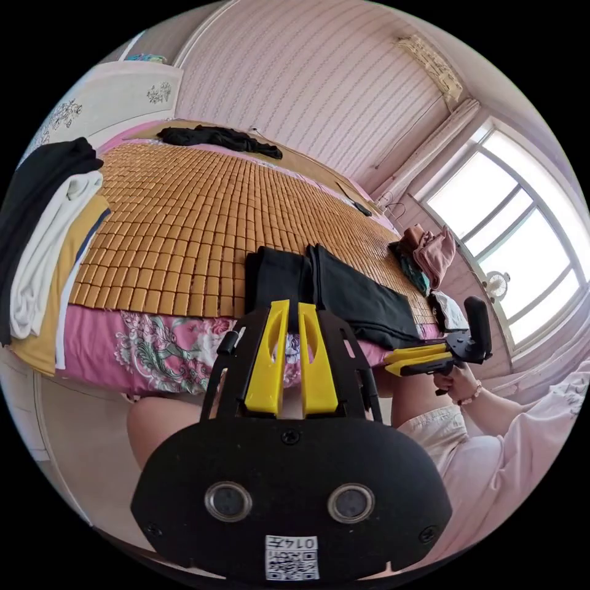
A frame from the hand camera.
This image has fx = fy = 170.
Query: Which of the point at (x=242, y=182) and the point at (x=344, y=180) is at the front, depth-wise? Return JSON.
Result: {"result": "point at (x=242, y=182)"}
Query: If I'm looking through this camera, how far away is the point at (x=327, y=407)? Measure in cm. Return JSON.
Result: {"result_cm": 6.1}
Query: Estimate how far from the lens the point at (x=286, y=181) is. Measure in cm. Return JSON.
Result: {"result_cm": 76.1}
